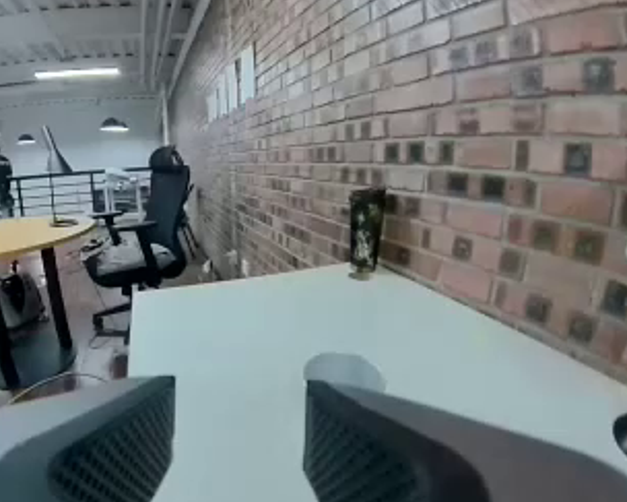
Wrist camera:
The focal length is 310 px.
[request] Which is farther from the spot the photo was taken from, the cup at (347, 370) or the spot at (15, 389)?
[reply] spot at (15, 389)
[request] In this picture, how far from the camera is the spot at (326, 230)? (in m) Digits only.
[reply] 1.051
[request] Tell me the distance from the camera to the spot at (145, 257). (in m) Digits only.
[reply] 1.485
